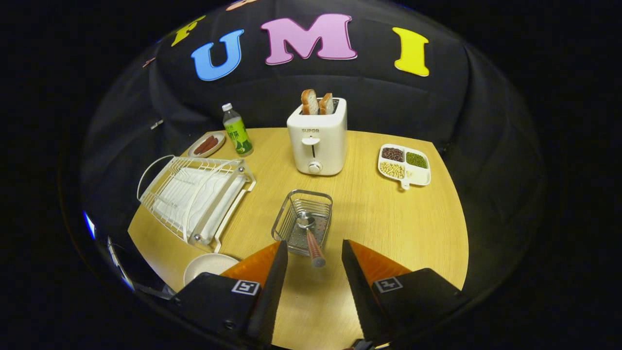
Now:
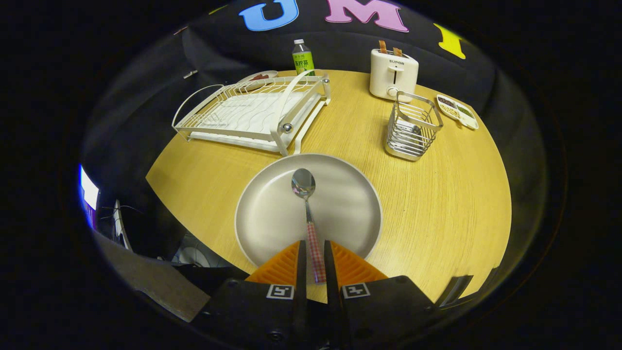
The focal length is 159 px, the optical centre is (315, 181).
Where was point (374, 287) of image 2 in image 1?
on the gripper
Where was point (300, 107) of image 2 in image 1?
[212, 209]
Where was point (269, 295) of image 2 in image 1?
on the gripper
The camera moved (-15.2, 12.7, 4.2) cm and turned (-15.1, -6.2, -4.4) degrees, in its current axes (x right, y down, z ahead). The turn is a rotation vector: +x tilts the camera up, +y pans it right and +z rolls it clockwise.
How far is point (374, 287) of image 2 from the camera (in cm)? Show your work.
In image 1: it moves with the camera, so can't triangulate
Estimated depth ~ 6.0 cm
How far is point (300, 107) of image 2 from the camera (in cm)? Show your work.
In image 1: (212, 209)
Lens distortion: too large to triangulate
Estimated depth ~ 25.3 cm
